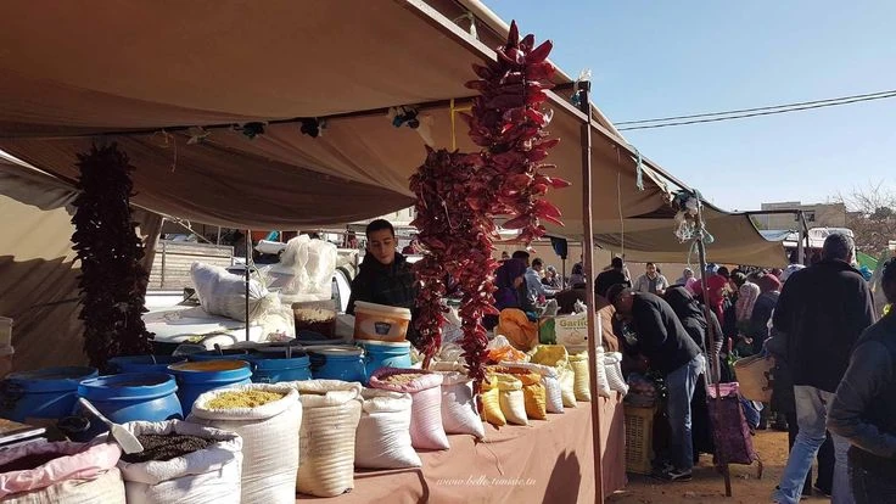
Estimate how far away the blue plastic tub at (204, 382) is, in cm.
202.5
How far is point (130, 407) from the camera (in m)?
1.77
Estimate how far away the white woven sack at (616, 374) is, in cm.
478.1
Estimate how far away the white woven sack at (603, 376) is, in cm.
439.6
